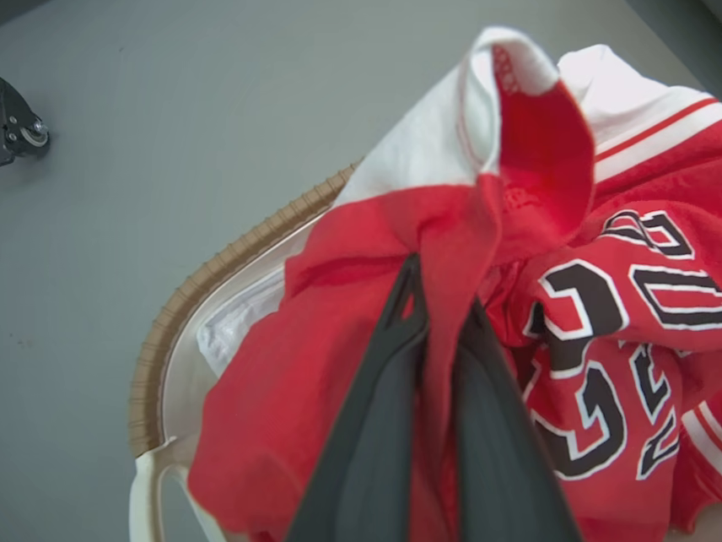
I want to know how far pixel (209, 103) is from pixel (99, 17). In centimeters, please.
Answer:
16.3 cm
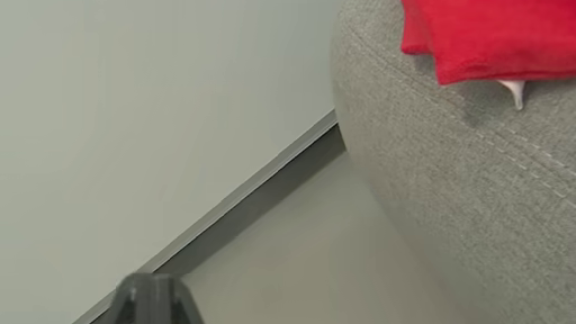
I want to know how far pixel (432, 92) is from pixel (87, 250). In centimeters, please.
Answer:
54.2 cm
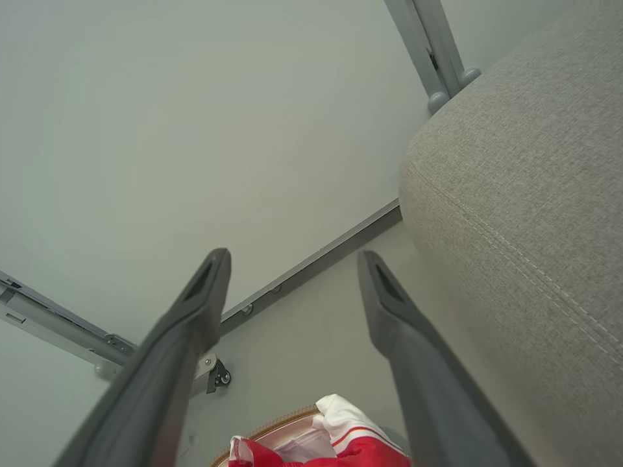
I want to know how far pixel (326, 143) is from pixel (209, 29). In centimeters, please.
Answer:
29.0 cm
